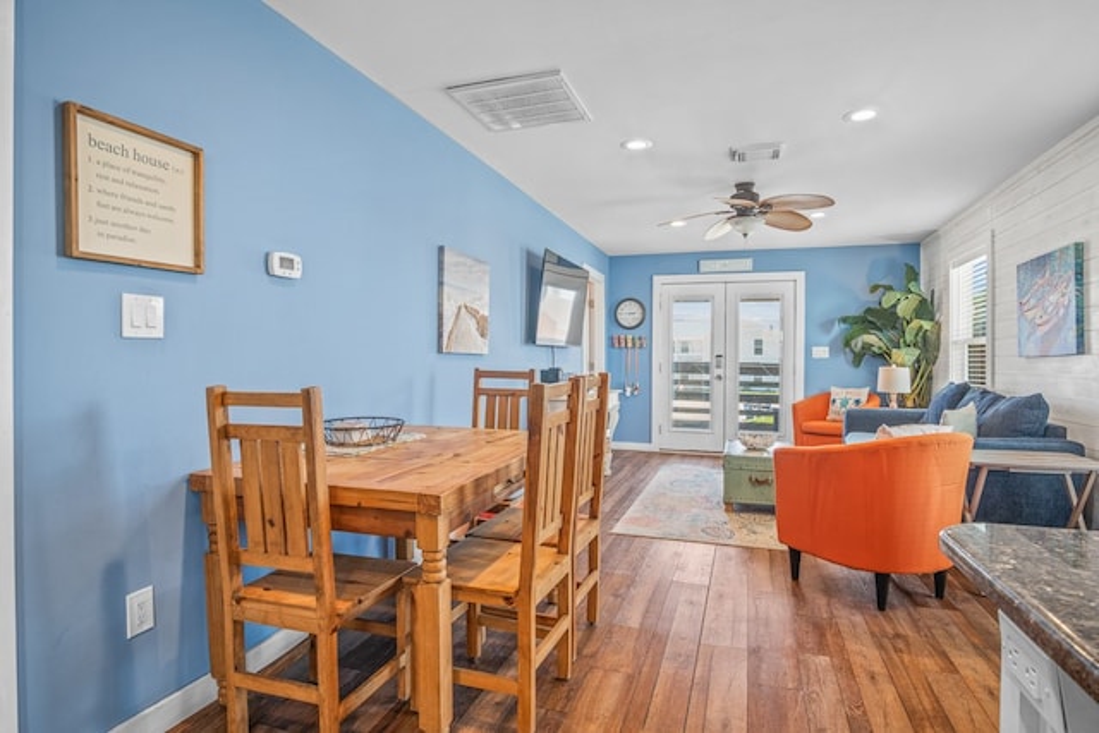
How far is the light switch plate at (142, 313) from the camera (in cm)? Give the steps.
Opposite edges: (142, 294), (142, 339)
Real span ≈ 12.7 cm
Span in pixels = 339 - 294 = 45 px
Focal length ≈ 610 px
Distance from the camera = focal length × real span / span in pixels = 610 × 12.7 / 45 = 172.2 cm
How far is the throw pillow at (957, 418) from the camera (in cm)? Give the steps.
Opposite edges: (940, 421), (977, 421)
Real span ≈ 22.4 cm
Span in pixels = 977 - 940 = 37 px
Distance from the camera = focal length × real span / span in pixels = 610 × 22.4 / 37 = 369.3 cm
